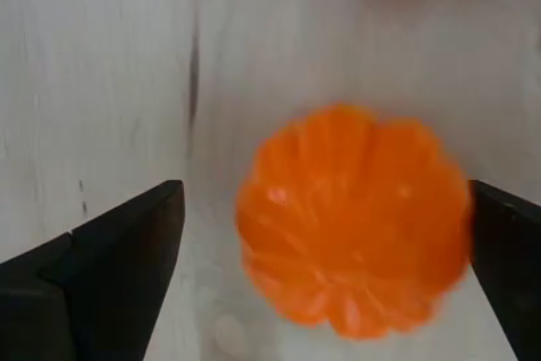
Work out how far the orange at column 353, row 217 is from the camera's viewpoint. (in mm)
85 mm
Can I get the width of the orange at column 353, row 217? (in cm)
5.0 cm
